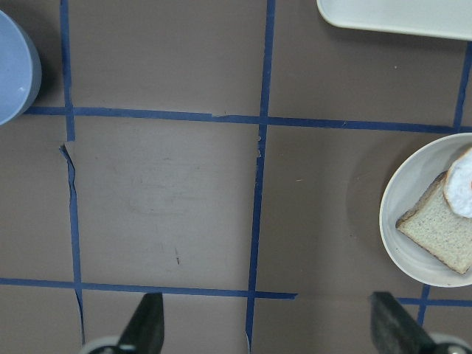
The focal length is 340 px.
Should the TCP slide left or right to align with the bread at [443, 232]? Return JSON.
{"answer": "right"}
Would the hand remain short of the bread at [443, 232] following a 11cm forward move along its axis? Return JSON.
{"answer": true}
